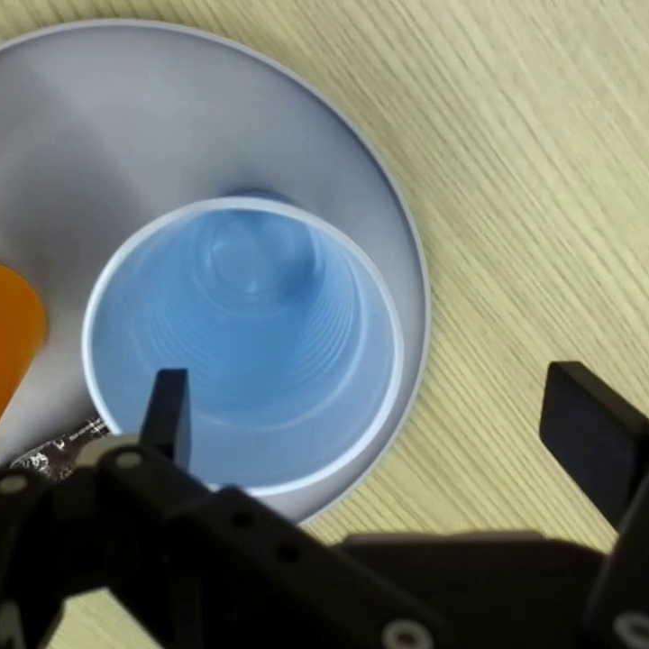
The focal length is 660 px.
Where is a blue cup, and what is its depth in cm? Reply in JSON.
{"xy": [242, 298], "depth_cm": 30.7}
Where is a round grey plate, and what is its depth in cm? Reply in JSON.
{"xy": [114, 120], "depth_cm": 28.1}
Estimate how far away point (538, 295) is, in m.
0.302
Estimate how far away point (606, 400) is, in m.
0.136
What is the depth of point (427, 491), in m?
0.348
